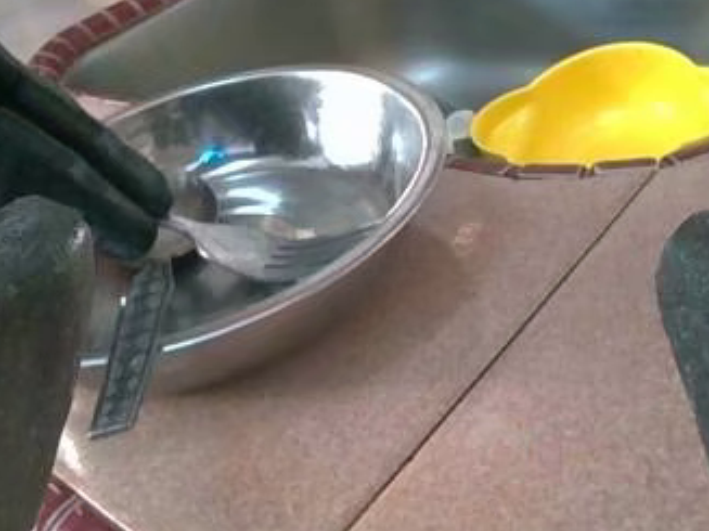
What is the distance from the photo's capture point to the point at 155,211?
0.251 m

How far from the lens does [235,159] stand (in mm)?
292

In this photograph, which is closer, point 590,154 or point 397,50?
point 590,154

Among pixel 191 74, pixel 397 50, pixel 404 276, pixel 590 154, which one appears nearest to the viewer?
pixel 404 276

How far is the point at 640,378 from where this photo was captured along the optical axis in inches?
7.23

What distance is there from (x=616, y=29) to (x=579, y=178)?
367 millimetres

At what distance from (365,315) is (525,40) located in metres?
0.453

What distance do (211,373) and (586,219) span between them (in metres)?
0.106

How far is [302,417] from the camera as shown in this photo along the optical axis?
0.198m

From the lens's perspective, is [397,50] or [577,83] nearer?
[577,83]

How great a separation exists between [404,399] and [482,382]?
0.017m

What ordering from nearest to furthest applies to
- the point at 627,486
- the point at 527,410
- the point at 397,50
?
the point at 627,486
the point at 527,410
the point at 397,50

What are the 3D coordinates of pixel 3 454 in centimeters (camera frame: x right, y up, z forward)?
(-2.9, -1.6, 7.3)

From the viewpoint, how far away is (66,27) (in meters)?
0.524

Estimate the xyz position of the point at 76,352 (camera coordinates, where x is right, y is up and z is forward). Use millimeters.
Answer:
(-31, -9, 96)

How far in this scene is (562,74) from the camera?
1.640 feet

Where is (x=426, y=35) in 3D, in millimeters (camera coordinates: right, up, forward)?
(54, 178, 662)

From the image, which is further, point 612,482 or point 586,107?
point 586,107

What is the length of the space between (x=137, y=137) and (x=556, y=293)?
0.154 meters

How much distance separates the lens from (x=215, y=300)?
241mm

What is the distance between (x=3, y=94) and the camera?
230 mm

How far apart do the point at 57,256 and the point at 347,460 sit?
0.110m

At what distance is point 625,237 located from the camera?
22.2 cm
